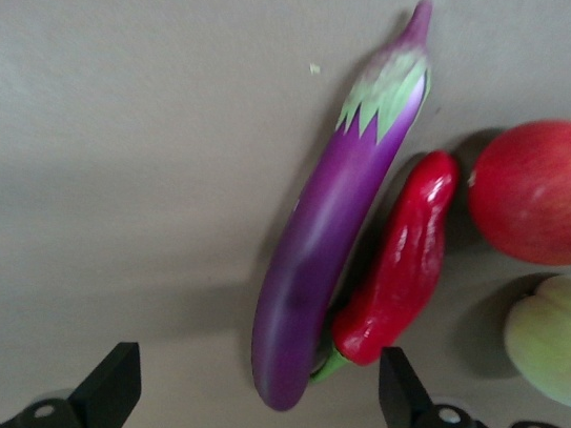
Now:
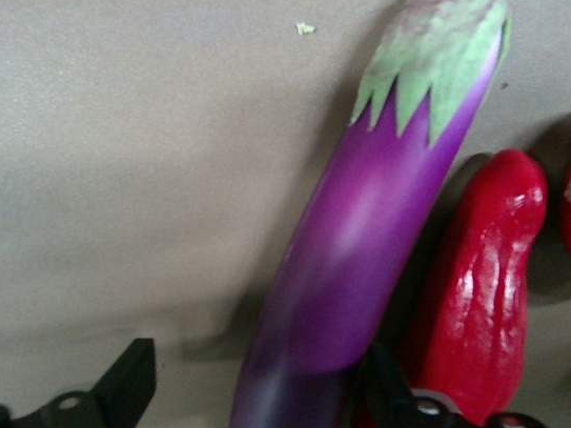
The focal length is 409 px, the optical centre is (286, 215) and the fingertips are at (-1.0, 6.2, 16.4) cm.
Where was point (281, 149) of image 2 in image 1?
[295, 142]
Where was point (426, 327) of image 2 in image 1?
[378, 257]
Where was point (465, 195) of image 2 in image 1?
[408, 177]
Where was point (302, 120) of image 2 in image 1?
[309, 124]
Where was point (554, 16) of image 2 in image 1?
[469, 67]
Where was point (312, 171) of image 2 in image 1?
[313, 157]
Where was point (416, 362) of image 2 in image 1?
[371, 276]
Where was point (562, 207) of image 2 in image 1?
[468, 189]
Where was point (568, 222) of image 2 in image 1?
[470, 198]
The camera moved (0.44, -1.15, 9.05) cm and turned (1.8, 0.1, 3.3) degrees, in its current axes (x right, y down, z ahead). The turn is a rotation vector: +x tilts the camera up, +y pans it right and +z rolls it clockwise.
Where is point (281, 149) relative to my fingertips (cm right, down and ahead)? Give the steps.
In image 1: (295, 142)
Lens distortion: small
Without the rotation = (295, 142) rotated by (-1.8, -0.1, -3.3) degrees = (290, 155)
Shift in x = 290 − 281 = 9 px, too small to triangulate
Estimated depth ≈ 14.7 cm
Right of the camera = (x − centre x) × depth / focal length = (281 − 286) × 14.7 / 409 = -0.2 cm
Down from the camera = (y − centre y) × depth / focal length = (149 − 215) × 14.7 / 409 = -2.4 cm
From the fingertips = (right, down, depth) − fingertips = (-0.2, -2.4, 14.7) − (-1.0, 6.2, 16.4) = (0.8, -8.6, -1.7) cm
Between the fingers? no
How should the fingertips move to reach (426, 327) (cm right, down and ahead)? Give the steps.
In image 1: (378, 257)
Lens distortion: small
Without the rotation = (378, 257) rotated by (-1.8, -0.1, -3.3) degrees = (380, 265)
Shift in y = 265 − 327 = -62 px
Pixels from centre = 265 − 215 = 50 px
Depth = (focal length × move down − pixels from centre × move ahead) / shift = (409 × (-1.15) − 50 × 9.05) / (-62) = (-470.35 − 452.5) / (-62) = -922.85 / (-62) = 14.9 cm
Right of the camera = (x − centre x) × depth / focal length = (426 − 286) × 14.9 / 409 = 5.1 cm
Down from the camera = (y − centre y) × depth / focal length = (327 − 215) × 14.9 / 409 = 4.1 cm
From the fingertips = (right, down, depth) − fingertips = (5.1, 4.1, 14.9) − (-1.0, 6.2, 16.4) = (6.1, -2.1, -1.5) cm
Between the fingers? no
